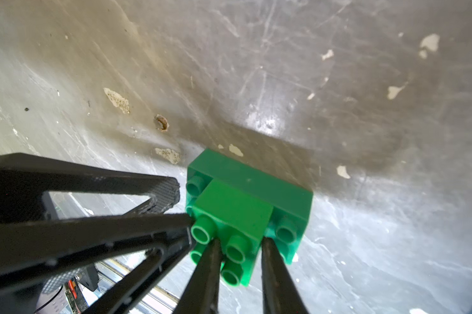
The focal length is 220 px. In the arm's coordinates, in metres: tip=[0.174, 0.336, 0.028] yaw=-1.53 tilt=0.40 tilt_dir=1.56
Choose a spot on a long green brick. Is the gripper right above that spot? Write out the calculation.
Long green brick: at (251, 180)
Where the gripper would land: (237, 249)
Offset right in the image ≈ 0.000 m
Offset up in the image ≈ 0.023 m
Image right, in the arm's axes = (cos(yaw), sin(yaw)) = (cos(-1.53), sin(-1.53)) = (0.041, -0.999)
Image up, in the arm's axes = (-sin(yaw), cos(yaw)) = (0.999, 0.041)
Move = offset right × image right + offset up × image up = 0.000 × (0.041, -0.999) + 0.023 × (0.999, 0.041) = (0.023, 0.001) m
Target = tip + move = (0.174, 0.336) + (0.023, 0.001) = (0.197, 0.337) m
Length of the move = √(0.023² + 0.001²) = 0.023 m
Lined up (within 0.02 m)? 0.023 ≥ 0.02, so no
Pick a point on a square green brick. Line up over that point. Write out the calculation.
Square green brick: at (234, 209)
Where the gripper would land: (237, 249)
Offset right in the image ≈ -0.002 m
Offset up in the image ≈ 0.019 m
Image right, in the arm's axes = (cos(yaw), sin(yaw)) = (cos(-1.53), sin(-1.53)) = (0.041, -0.999)
Image up, in the arm's axes = (-sin(yaw), cos(yaw)) = (0.999, 0.041)
Move = offset right × image right + offset up × image up = -0.002 × (0.041, -0.999) + 0.019 × (0.999, 0.041) = (0.019, 0.003) m
Target = tip + move = (0.174, 0.336) + (0.019, 0.003) = (0.193, 0.339) m
Length of the move = √(0.019² + 0.003²) = 0.019 m
Lined up to begin with (within 0.02 m)? 0.019 < 0.02, so yes
